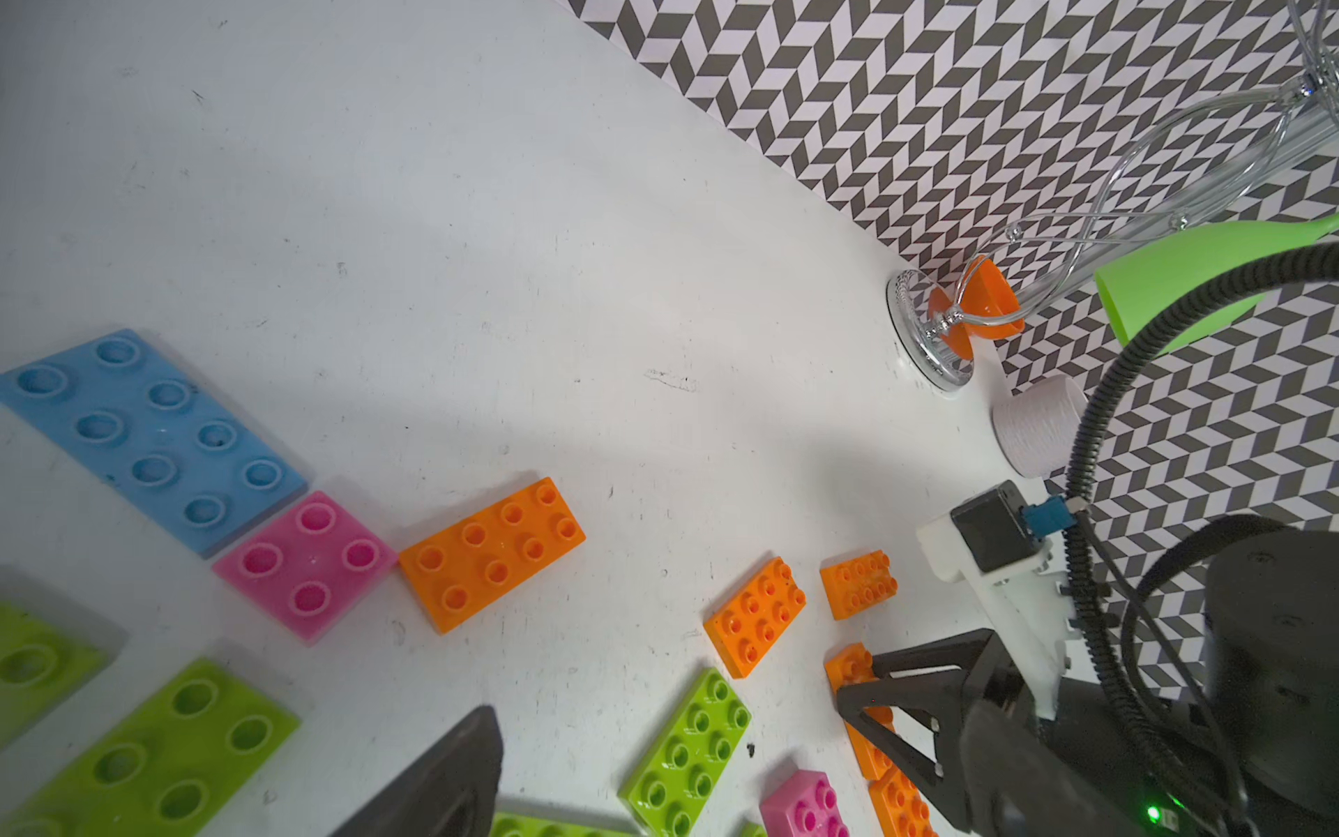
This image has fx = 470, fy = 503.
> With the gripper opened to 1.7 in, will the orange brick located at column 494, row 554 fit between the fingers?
Yes.
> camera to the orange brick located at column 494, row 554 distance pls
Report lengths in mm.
186 mm.
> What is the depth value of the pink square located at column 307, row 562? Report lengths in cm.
15 cm.
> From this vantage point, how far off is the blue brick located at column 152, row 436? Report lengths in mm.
142 mm.
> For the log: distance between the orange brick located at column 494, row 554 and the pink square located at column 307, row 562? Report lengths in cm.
6 cm.
